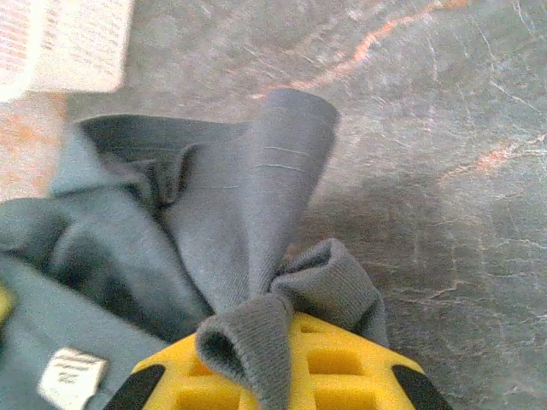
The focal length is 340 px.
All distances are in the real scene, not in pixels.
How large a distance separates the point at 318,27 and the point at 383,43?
0.185ft

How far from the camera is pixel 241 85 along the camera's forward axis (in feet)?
0.965

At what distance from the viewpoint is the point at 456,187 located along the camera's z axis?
195 mm

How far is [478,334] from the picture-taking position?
0.608 feet

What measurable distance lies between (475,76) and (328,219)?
0.413 feet

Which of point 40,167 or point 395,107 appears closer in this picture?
point 395,107

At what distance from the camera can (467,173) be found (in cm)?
19.3

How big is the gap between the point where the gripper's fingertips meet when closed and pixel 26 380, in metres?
0.124

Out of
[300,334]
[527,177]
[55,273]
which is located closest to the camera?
[300,334]

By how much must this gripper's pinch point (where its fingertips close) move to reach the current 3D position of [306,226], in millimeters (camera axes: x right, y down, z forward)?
(22, -17, 157)

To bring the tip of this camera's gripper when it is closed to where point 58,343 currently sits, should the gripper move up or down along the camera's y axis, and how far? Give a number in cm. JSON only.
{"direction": "down", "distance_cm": 2.2}

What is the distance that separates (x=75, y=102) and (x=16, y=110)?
4.97 inches

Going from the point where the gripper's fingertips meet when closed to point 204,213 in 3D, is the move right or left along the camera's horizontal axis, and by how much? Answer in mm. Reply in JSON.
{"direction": "left", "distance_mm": 29}

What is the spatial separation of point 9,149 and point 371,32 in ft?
1.854

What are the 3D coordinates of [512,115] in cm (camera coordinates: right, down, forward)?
(12.9, -4.8, 18.2)

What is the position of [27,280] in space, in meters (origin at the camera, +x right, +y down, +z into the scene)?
(-0.113, 0.035, 0.149)

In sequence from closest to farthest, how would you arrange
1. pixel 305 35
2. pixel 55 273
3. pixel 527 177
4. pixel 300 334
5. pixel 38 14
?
pixel 300 334, pixel 55 273, pixel 527 177, pixel 305 35, pixel 38 14

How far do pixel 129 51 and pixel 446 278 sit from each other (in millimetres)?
412

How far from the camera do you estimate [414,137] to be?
21.0 cm

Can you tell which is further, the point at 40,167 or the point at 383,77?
the point at 40,167

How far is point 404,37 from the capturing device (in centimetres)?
21.6

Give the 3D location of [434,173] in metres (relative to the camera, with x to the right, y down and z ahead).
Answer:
(0.096, -0.017, 0.203)

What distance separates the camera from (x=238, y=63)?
29.8 cm

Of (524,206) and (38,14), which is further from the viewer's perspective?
(38,14)

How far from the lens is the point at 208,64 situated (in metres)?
0.319

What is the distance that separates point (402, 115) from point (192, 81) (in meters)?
0.211

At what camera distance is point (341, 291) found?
3.45 inches
